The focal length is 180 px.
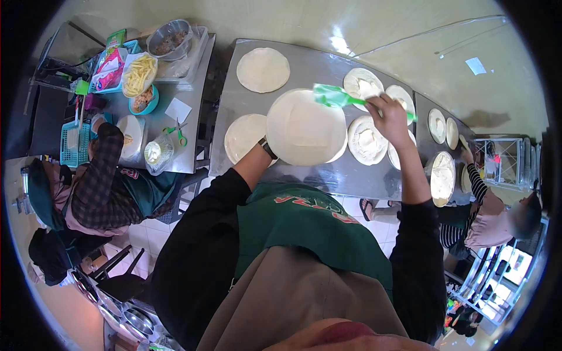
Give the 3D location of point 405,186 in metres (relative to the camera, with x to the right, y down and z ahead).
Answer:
(0.274, 0.028, 0.325)

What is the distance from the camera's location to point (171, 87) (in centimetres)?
54.1

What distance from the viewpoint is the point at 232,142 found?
2.005 ft

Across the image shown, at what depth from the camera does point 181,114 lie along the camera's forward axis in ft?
1.841

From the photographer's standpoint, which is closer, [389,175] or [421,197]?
[421,197]

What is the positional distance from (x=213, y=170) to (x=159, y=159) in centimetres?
21.1

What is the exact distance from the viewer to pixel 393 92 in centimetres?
64.6

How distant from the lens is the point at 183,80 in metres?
0.541

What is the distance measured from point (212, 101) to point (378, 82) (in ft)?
2.593

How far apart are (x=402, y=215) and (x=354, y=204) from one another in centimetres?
108.6

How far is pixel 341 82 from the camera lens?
649mm

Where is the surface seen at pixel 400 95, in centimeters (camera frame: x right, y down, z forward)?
(55.9, -36.3, 64.4)

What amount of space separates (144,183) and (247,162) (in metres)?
0.569

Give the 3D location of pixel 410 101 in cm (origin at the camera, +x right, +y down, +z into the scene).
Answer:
(63.2, -35.0, 65.3)

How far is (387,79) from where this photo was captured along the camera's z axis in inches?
26.22

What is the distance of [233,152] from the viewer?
2.024 ft

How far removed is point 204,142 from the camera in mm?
788

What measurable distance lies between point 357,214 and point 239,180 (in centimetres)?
130.3

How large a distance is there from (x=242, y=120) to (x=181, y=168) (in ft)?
0.921

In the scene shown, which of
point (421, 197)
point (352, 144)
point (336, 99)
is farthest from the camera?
point (352, 144)

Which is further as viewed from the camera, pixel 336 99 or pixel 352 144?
pixel 352 144

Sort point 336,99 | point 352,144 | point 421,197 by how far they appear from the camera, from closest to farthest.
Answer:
point 421,197
point 336,99
point 352,144
